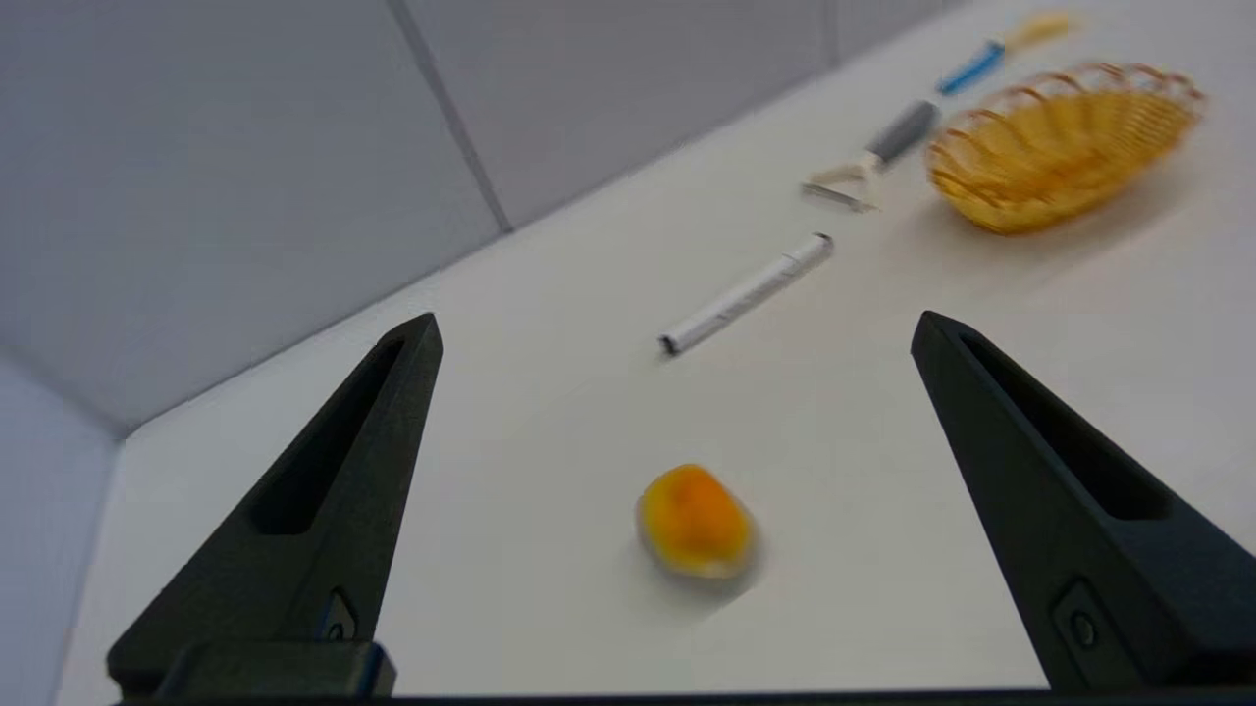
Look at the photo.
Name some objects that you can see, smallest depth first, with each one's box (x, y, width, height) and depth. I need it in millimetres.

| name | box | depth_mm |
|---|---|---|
| yellow orange fruit | [639, 464, 114, 111] | 306 |
| white marker | [658, 233, 175, 122] | 456 |
| yellow wicker basket | [926, 63, 279, 171] | 462 |
| vegetable peeler | [803, 100, 136, 112] | 548 |
| blue yellow brush | [937, 12, 136, 84] | 628 |

